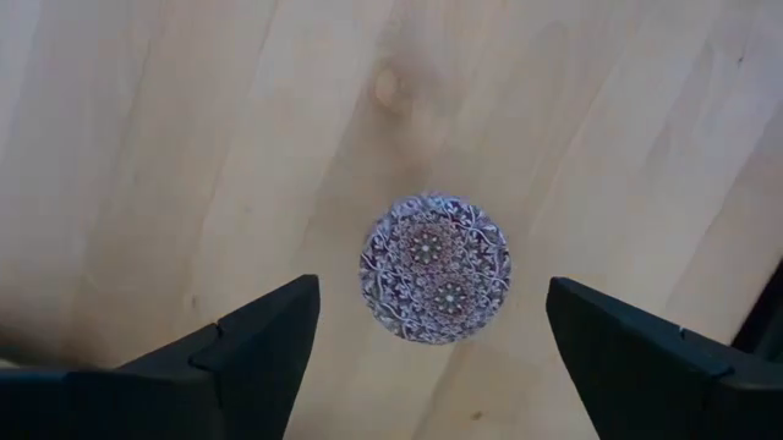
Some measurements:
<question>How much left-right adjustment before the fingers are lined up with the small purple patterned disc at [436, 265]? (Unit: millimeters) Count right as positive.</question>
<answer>6</answer>
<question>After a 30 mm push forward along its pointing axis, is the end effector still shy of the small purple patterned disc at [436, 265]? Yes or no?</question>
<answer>Yes</answer>
